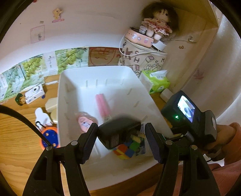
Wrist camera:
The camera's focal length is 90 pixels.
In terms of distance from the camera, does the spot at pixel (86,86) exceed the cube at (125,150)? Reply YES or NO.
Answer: YES
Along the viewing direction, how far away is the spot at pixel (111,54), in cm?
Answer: 42.7
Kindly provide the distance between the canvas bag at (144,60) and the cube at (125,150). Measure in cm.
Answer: 33.7
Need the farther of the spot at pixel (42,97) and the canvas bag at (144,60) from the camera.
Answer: canvas bag at (144,60)
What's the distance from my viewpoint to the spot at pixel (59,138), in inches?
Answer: 5.1
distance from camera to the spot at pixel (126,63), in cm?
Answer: 38.8
